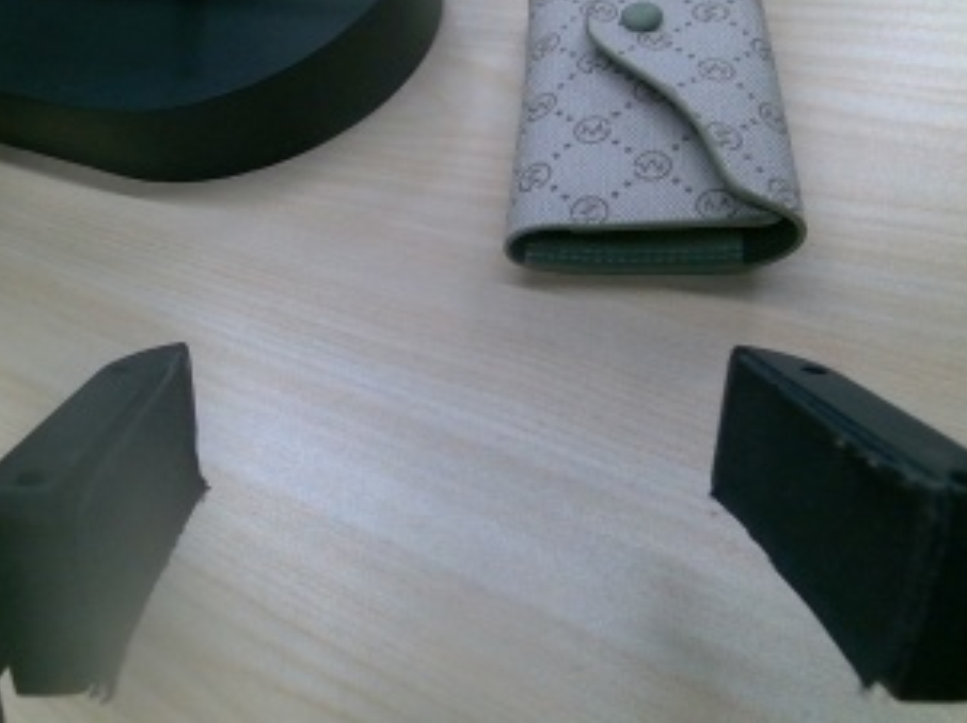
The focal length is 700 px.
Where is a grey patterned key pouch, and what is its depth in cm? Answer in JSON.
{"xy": [654, 190], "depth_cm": 15.7}
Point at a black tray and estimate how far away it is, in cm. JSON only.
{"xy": [145, 65], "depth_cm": 26.1}
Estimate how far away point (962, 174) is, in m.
0.166
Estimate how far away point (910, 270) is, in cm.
15.6
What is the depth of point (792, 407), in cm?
8.2
